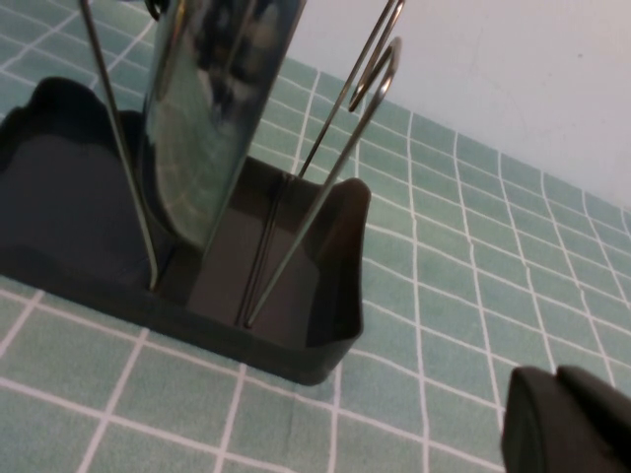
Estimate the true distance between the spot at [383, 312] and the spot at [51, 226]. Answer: 19.1 centimeters
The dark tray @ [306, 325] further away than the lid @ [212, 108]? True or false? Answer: true
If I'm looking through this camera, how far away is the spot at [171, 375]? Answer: 27.0 centimeters
